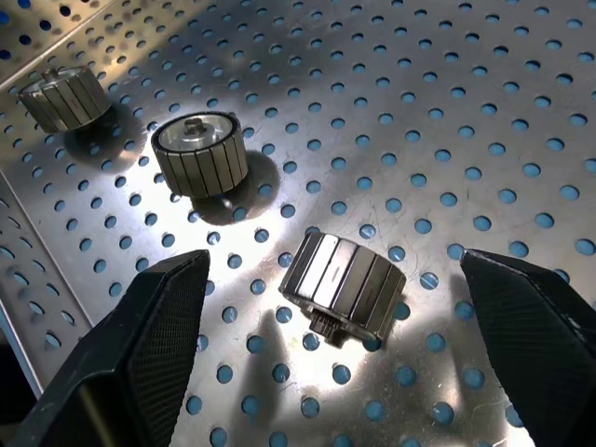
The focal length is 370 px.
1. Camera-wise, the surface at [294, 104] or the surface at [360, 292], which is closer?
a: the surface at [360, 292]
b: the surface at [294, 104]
a
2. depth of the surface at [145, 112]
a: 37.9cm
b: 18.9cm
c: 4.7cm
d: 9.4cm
b
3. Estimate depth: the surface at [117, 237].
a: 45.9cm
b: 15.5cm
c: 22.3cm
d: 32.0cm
b
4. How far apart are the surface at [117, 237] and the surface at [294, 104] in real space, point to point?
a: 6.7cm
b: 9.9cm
b
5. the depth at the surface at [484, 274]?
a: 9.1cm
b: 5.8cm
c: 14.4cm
a
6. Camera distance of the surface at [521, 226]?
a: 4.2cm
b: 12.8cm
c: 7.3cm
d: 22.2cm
b
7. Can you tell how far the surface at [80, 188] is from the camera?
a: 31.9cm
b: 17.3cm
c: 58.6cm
b
